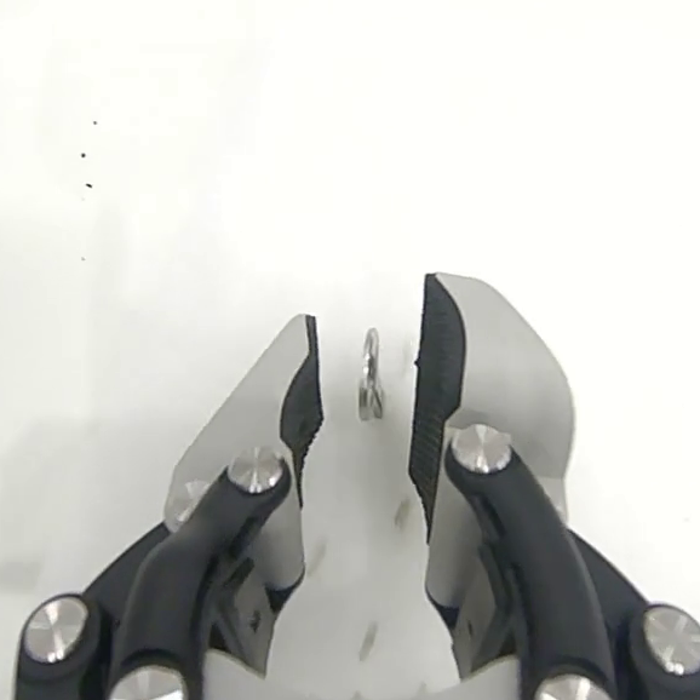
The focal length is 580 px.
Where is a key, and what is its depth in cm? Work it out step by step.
Position in the image: (368, 386)
Opposite edges: (371, 328), (371, 419)
Size in pixels = 419 - 328 = 91 px
Physical size ≈ 2.3 cm
Distance from the camera = focal length * physical size / size in pixels = 580 * 2.3 / 91 = 14.7 cm
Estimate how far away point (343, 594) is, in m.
0.134
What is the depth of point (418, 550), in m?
0.137
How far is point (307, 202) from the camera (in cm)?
15.5
